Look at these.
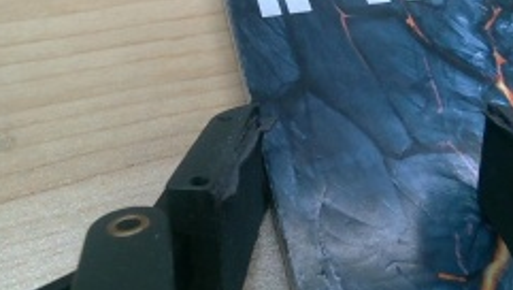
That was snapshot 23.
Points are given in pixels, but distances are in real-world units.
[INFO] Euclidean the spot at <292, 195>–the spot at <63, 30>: 81 millimetres
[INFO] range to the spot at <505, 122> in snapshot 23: 79 millimetres
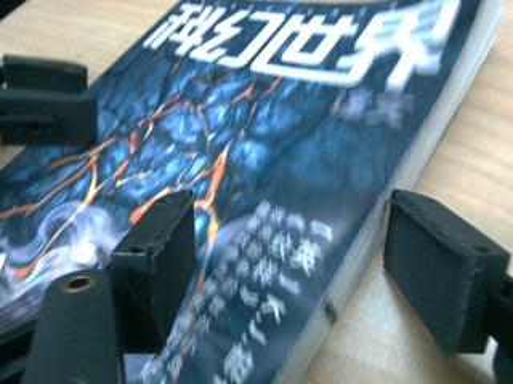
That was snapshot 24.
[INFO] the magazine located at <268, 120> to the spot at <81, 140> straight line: 91 millimetres
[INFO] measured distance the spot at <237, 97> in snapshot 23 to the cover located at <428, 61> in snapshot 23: 53 millimetres
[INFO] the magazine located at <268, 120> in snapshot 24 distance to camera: 139 millimetres
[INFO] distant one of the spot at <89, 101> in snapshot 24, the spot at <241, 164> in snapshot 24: the spot at <89, 101> in snapshot 24
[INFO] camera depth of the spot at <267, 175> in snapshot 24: 124 millimetres
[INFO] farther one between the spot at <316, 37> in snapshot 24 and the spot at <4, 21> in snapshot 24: the spot at <4, 21> in snapshot 24
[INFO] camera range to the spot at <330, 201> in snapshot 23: 104 millimetres
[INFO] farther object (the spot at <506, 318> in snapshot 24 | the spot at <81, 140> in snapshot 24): the spot at <81, 140> in snapshot 24
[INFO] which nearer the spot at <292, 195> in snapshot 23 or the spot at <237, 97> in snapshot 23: the spot at <292, 195> in snapshot 23
